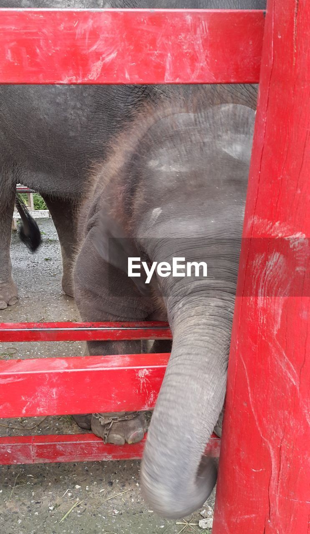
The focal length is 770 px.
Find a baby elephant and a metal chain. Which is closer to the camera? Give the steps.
Baby elephant: at (176, 278), depth ≈ 170.8 cm
Metal chain: at (112, 421), depth ≈ 236.0 cm
Compare the depths: 170.8 < 236.0
Closer to the camera: baby elephant
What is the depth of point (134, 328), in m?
2.421
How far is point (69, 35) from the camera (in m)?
1.428
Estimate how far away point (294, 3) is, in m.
1.319
